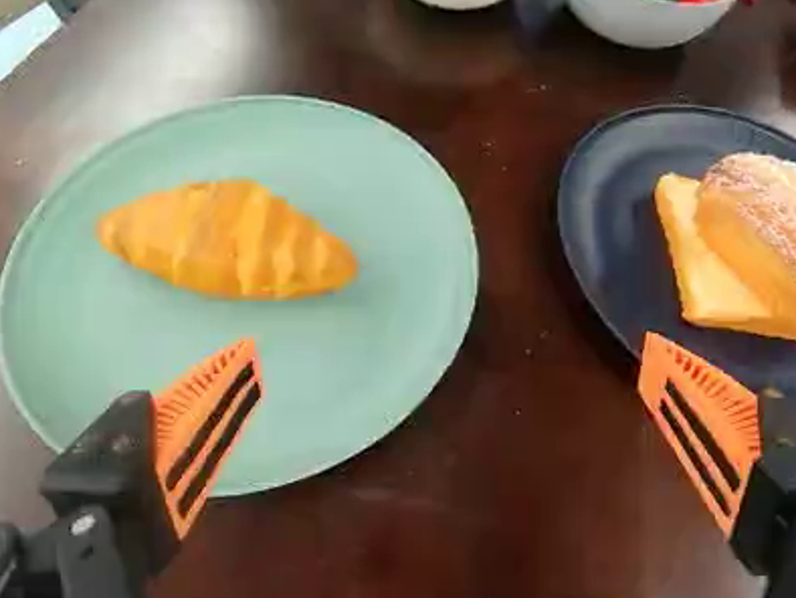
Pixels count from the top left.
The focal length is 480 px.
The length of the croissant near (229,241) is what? 13.2 centimeters
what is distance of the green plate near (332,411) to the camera 24.6 centimeters
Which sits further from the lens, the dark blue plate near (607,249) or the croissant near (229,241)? The dark blue plate
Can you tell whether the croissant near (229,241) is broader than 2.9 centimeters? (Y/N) Y
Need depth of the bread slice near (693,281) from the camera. 29.9 centimeters
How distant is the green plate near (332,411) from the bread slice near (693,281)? 22.7 centimeters
